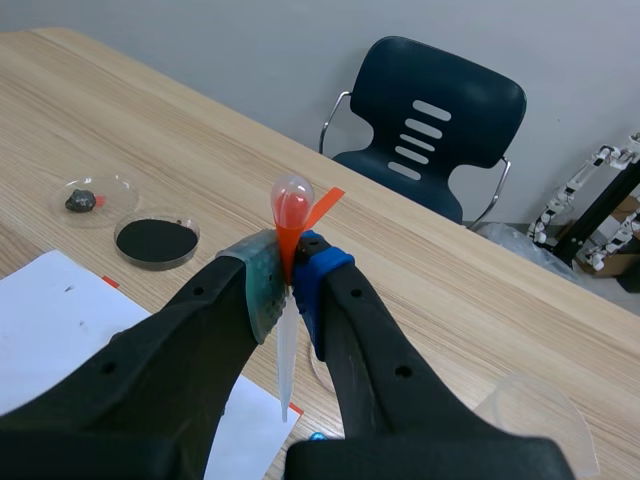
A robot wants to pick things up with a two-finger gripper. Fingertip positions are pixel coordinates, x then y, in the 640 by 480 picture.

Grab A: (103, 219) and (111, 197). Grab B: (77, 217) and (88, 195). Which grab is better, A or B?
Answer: B

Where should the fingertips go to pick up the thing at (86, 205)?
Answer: [[63, 203], [101, 208]]

